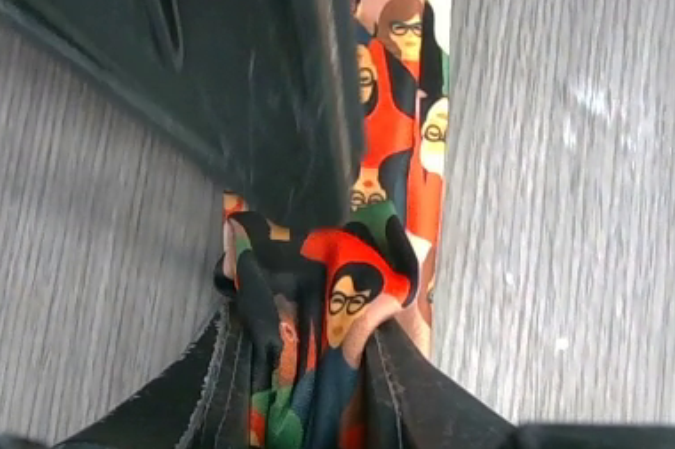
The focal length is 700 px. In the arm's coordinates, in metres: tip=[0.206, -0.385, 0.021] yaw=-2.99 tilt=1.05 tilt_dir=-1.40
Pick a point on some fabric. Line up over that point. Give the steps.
Fabric: at (311, 290)
Where the gripper would land: (307, 321)
Error right in the image: about 0.002 m
Error up in the image: about 0.004 m
Image right, in the arm's axes = (cos(yaw), sin(yaw)) = (cos(-2.99), sin(-2.99)) = (-0.989, -0.151)
Image up, in the arm's axes = (-sin(yaw), cos(yaw)) = (0.151, -0.989)
Move = error right * image right + error up * image up = 0.002 * (-0.989, -0.151) + 0.004 * (0.151, -0.989) = (-0.001, -0.004) m
Target = tip + move = (0.206, -0.385) + (-0.001, -0.004) = (0.205, -0.389) m
Distance to move = sqrt((-0.001)^2 + (-0.004)^2) = 0.004 m
Lined up already (within 0.02 m)? 0.004 < 0.02, so yes
